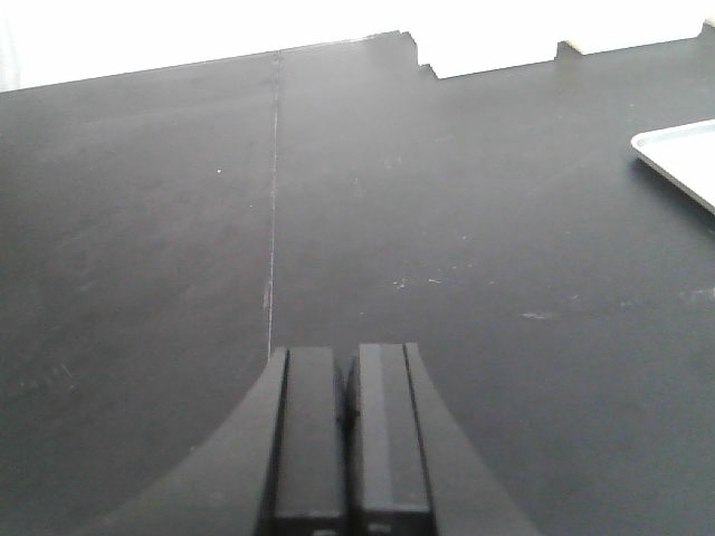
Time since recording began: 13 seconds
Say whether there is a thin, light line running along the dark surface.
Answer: Yes, a thin, light line runs along the dark surface.
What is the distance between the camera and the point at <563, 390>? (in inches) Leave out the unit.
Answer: 10
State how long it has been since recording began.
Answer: It has been 13 seconds since recording began.
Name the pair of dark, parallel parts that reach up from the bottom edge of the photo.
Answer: Gripper fingers
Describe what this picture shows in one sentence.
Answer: A dark gripper with two fingers points out over a scuffed, mostly bare black surface, with part of a pale, flat, rimmed object at the right edge and a bright white background at the top.
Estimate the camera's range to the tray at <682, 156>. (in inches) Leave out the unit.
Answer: 16
